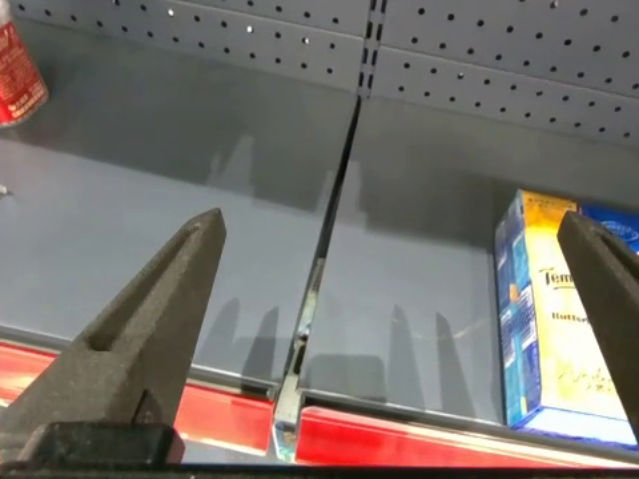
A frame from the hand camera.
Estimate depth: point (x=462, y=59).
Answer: Approx. 381mm
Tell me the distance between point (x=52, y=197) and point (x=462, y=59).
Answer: Approx. 348mm
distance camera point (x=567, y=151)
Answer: Approx. 392mm
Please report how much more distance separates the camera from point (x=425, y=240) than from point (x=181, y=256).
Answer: Approx. 220mm
